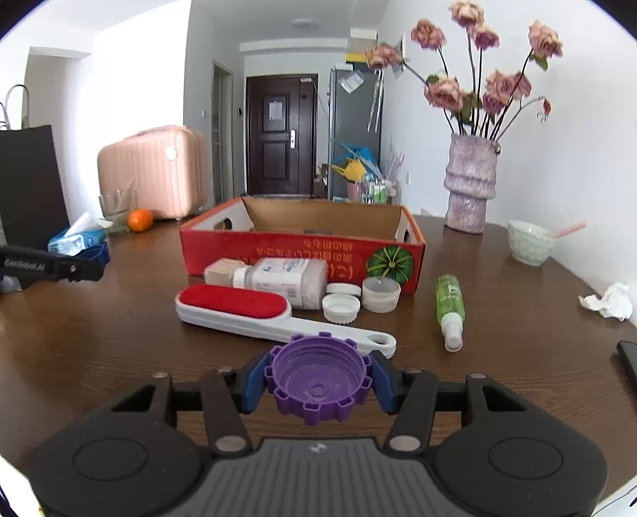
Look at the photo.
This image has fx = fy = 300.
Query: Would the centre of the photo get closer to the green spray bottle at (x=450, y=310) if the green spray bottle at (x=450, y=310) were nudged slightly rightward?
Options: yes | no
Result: no
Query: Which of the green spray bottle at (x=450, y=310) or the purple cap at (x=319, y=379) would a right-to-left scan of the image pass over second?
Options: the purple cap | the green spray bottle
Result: the purple cap
